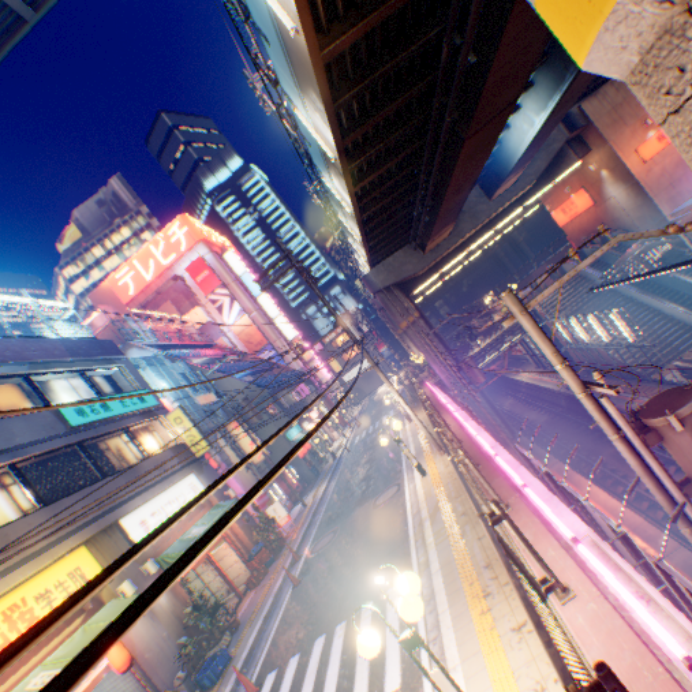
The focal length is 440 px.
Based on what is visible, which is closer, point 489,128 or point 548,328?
point 489,128

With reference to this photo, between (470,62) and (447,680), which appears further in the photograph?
(470,62)

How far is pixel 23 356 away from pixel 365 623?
14.5 metres

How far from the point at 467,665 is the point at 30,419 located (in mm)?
14396

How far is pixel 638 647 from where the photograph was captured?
3.49m

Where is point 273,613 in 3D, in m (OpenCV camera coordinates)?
(-2.35, 8.77, 13.72)

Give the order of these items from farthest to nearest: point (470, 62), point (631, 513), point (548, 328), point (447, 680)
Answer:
point (548, 328) > point (631, 513) > point (470, 62) > point (447, 680)

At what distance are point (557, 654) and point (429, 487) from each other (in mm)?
11567

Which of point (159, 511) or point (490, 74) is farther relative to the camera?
point (159, 511)

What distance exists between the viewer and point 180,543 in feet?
50.3

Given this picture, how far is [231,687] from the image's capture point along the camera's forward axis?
10568 mm

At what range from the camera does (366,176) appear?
50.8ft

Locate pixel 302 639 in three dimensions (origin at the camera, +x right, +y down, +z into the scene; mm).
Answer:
(-1116, 7577, 10743)

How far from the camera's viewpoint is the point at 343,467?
2926 cm

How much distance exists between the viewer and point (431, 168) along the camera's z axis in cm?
1756

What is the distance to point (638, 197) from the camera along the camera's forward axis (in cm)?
2891

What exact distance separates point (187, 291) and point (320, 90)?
164 feet

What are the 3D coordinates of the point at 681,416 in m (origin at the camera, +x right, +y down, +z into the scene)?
(4.78, 1.02, 6.03)

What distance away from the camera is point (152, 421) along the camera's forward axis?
19783 mm

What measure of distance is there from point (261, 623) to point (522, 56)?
1711 centimetres

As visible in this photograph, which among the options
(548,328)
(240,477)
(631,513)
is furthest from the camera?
(548,328)

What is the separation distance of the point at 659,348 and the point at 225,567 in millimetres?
26140

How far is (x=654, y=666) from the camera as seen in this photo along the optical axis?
3.27 meters
